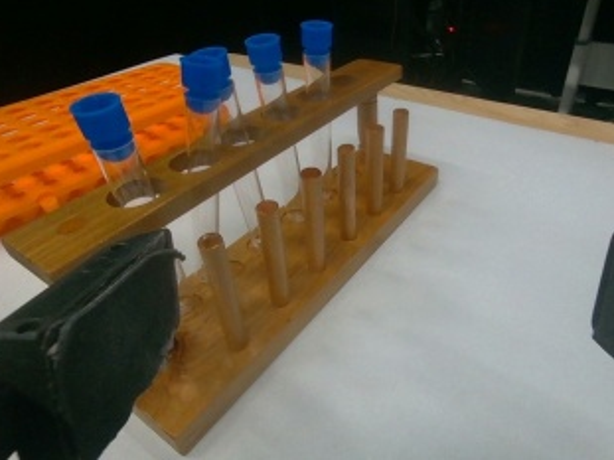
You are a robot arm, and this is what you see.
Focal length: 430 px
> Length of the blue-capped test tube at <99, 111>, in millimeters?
Approx. 43mm.
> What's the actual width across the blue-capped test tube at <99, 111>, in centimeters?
Approx. 1.3cm.
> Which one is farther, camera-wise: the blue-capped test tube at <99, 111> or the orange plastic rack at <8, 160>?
The orange plastic rack.
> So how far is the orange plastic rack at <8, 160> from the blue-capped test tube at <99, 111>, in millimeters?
Approx. 205mm.
